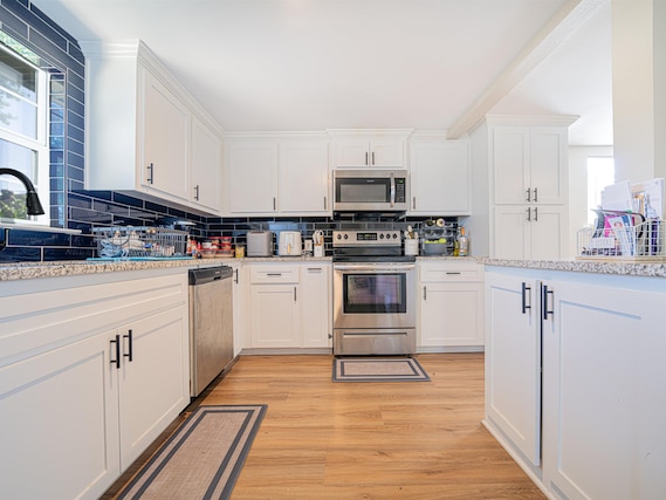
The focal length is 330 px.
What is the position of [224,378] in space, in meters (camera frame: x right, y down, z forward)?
(-0.83, 0.99, 2.53)

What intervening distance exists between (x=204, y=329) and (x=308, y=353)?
1.24 m

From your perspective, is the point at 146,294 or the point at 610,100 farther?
the point at 610,100

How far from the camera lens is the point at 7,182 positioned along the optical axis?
65.1 inches

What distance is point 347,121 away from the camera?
3.08 metres

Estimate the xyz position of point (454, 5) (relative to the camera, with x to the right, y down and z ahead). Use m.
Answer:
(0.62, -1.25, 1.64)

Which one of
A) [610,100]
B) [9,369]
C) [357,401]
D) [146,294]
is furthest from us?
[610,100]

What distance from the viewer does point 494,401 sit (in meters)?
1.63

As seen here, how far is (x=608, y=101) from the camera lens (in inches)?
105

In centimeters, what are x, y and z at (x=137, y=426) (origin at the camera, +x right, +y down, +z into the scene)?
(-84, 76, 144)

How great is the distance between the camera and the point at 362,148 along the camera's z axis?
331cm

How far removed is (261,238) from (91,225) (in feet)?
4.82

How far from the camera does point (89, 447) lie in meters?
1.15

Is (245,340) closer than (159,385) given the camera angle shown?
No

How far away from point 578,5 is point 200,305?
261cm

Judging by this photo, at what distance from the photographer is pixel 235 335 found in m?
2.82

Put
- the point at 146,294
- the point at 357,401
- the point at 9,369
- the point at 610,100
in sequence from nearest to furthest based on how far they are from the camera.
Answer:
the point at 9,369, the point at 146,294, the point at 357,401, the point at 610,100

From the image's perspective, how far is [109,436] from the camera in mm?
1256

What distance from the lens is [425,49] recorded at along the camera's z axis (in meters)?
1.97

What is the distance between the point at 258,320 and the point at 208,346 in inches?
34.2

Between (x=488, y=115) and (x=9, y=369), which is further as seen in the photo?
(x=488, y=115)

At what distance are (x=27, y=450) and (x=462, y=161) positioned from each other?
3.61 m

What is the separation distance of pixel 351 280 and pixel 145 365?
184 centimetres
